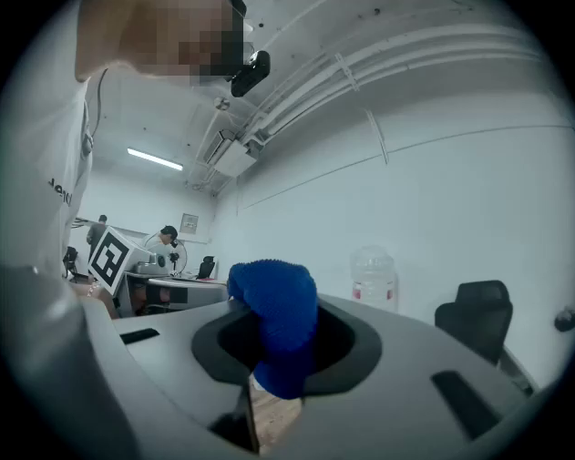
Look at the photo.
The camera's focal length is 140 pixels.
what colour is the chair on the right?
The chair on the right is black.
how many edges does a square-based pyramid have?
A square-based pyramid has eight edges.
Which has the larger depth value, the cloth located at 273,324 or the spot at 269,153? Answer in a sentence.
The spot at 269,153 is more distant.
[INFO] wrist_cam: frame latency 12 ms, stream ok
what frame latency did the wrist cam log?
The wrist cam logged a frame latency of 12 ms.
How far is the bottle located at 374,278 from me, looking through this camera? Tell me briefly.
About 63.4 cm from the camera.
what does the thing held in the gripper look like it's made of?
soft, fuzzy fabric
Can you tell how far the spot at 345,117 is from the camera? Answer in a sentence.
I'd say 118.6 cm.
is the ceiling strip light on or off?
switched on
